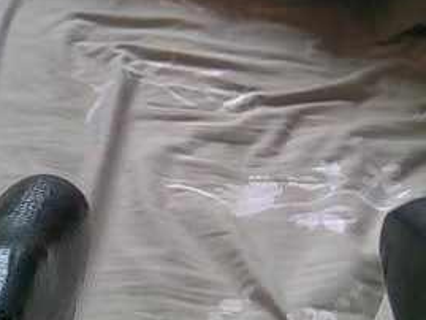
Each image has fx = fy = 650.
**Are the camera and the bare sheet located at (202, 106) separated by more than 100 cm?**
No

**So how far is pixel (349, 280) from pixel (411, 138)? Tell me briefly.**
Somewhere around 23.6 cm.

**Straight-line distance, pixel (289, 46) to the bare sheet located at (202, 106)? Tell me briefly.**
roughly 17.3 cm

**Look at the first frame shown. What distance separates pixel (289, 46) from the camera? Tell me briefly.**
Around 81.0 cm.

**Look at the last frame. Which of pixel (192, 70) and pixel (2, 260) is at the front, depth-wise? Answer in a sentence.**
Pixel (2, 260) is the nearer one.

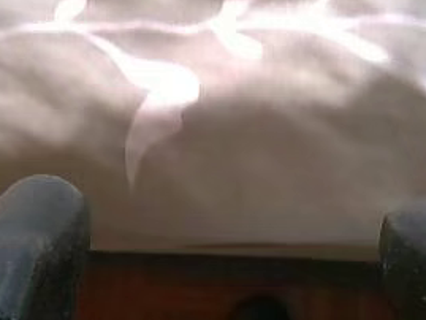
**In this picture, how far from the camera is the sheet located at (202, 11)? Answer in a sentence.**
The camera is 25.3 cm from the sheet located at (202, 11).

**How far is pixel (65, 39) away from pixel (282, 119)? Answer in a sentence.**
The distance is about 9.1 cm.

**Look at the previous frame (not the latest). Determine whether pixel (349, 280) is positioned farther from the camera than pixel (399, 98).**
No

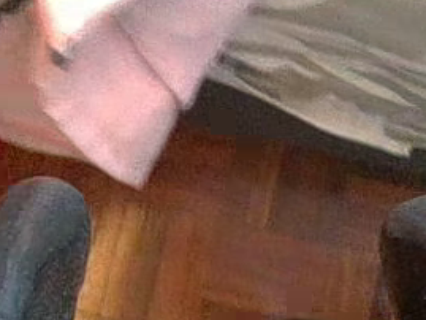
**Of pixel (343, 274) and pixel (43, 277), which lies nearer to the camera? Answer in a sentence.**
Pixel (43, 277) is in front.

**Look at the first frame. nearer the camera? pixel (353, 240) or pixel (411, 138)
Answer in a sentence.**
Pixel (353, 240) sits closer.

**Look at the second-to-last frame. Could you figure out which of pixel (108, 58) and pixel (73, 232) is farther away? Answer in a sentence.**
Pixel (108, 58) is the farther one.

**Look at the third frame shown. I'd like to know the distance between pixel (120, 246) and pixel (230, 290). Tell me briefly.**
Somewhere around 14.4 cm.

